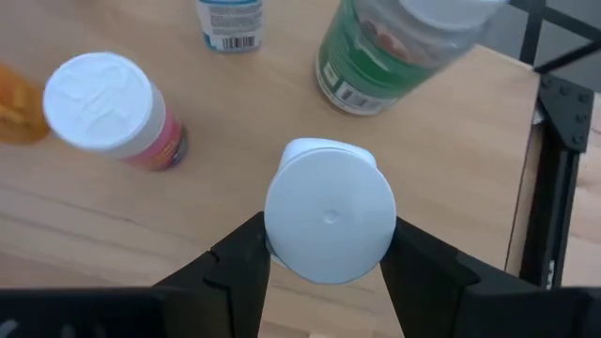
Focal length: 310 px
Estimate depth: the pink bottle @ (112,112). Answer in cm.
11.5cm
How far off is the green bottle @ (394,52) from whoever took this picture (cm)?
13.4cm
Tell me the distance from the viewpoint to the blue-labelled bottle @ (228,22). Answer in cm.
16.7cm
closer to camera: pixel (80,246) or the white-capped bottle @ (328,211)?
the white-capped bottle @ (328,211)
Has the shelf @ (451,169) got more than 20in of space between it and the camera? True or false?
false
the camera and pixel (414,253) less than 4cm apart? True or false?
false
